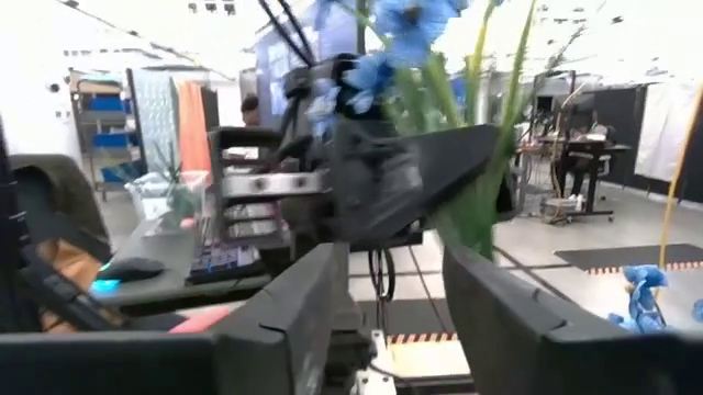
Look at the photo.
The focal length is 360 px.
**Which one is closer to the lens, point (x=591, y=76) or point (x=154, y=229), in this image? Tell me briefly.**
Looks like point (x=154, y=229).

**Would you say point (x=41, y=166) or point (x=409, y=215) is farther from the camera? Tell me briefly.**
It's point (x=41, y=166).

**how far apart point (x=627, y=123) and point (x=154, y=229)
Tell me briefly.**
~5835 mm

**Along the viewing direction, how far away is point (x=627, y=123)? Tell me briefly.**
Maybe 4803 mm.

**How far does the camera sit from point (x=66, y=222)? Tell me briefly.**
It's roughly 1177 mm from the lens.

**Point (x=644, y=82) — depth? Tell me briefly.**
4664 mm, roughly.

**what is distance between point (x=409, y=215) and point (x=41, y=166)
Tell me briefly.**
The distance is about 1382 mm.

**What's the length of the vector from point (x=591, y=76) to point (x=66, y=222)? Tell me briefly.**
Looks like 5786 mm.

